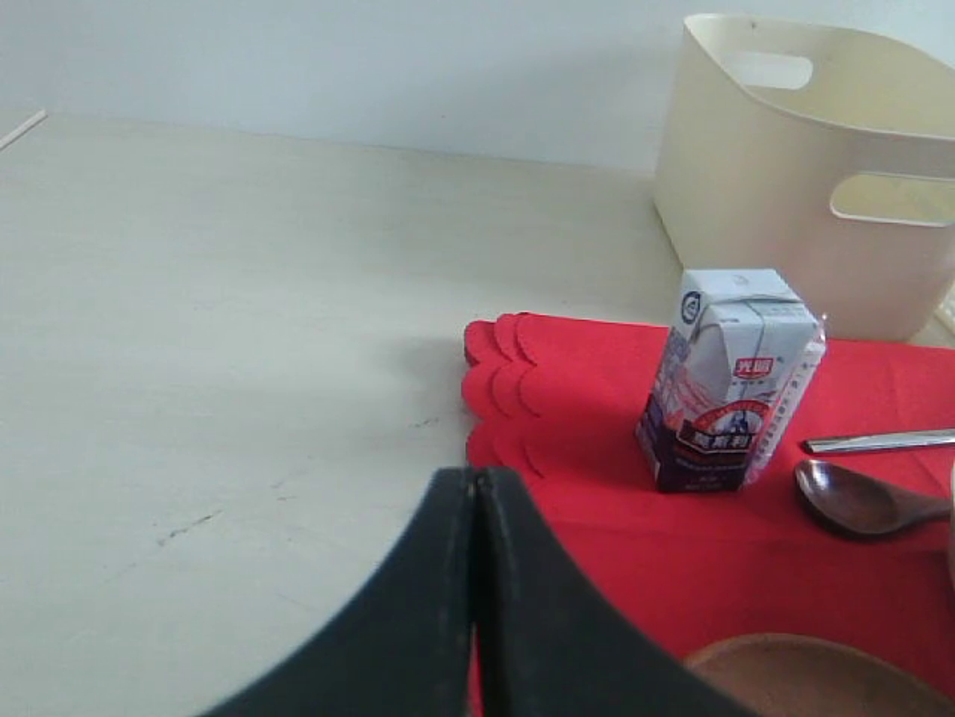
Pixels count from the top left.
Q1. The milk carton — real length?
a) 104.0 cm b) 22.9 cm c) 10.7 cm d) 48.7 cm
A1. c)

